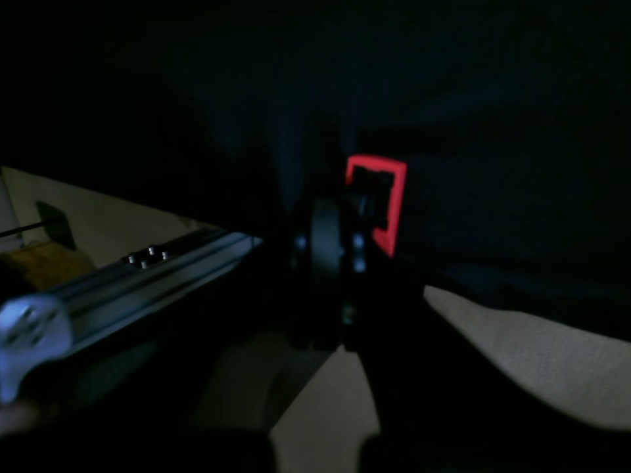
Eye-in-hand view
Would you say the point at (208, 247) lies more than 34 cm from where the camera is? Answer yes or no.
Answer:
yes
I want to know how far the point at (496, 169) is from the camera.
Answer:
That's 13.7 cm.
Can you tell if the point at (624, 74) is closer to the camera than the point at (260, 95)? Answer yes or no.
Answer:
yes
